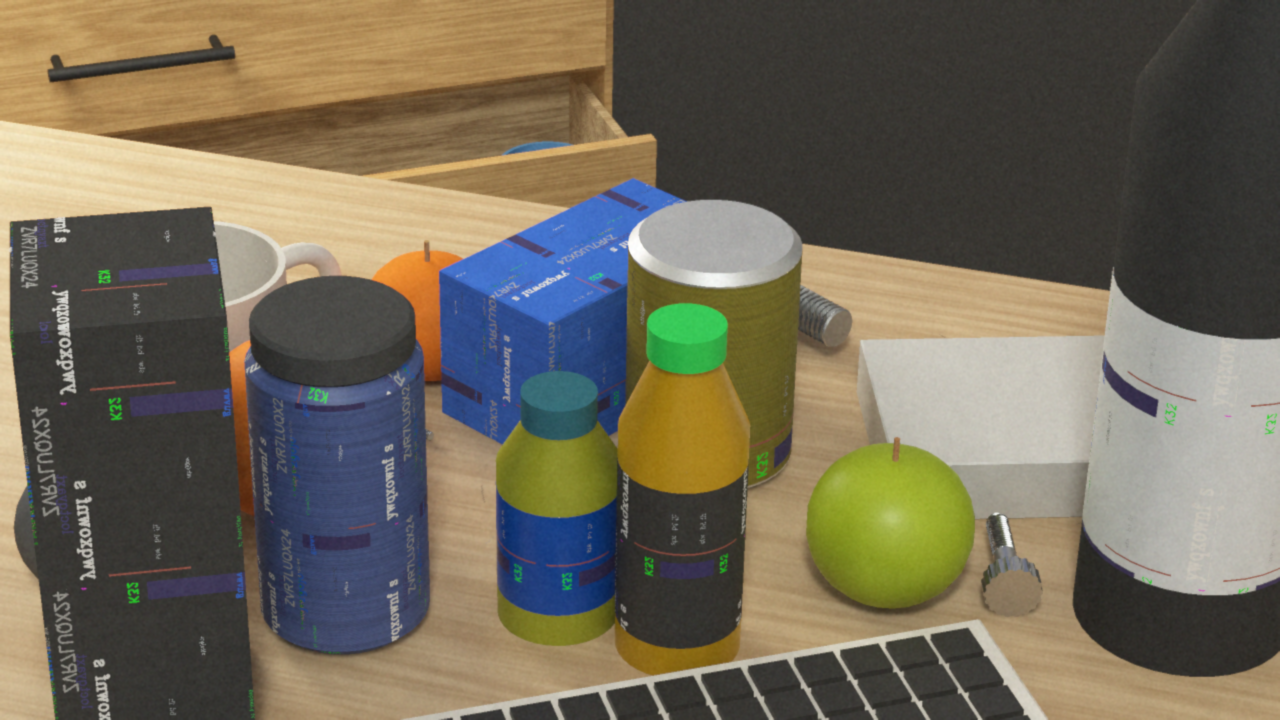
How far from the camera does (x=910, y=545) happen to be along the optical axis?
106.4 centimetres

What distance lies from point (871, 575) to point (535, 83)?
4.440 ft

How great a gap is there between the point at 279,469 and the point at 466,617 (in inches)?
4.49

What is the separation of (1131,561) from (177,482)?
0.37 meters

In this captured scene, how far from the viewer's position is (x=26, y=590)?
1.10 meters

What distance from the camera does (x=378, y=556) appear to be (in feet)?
3.42

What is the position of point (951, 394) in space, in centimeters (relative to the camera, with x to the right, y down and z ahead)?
(13.8, 1.5, 119.0)

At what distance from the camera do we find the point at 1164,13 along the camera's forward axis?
3.20 metres

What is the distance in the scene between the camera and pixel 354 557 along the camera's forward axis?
40.87 inches

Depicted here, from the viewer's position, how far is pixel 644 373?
1.01m

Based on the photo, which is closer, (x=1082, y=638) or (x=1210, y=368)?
(x=1210, y=368)

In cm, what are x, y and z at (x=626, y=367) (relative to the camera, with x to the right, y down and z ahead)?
(-0.6, 0.3, 117.3)

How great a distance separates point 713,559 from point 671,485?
0.04 meters

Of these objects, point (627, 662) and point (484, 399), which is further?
point (484, 399)

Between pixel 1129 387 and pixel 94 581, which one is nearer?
pixel 94 581

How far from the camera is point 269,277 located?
1208 mm

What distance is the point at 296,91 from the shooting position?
2219 mm
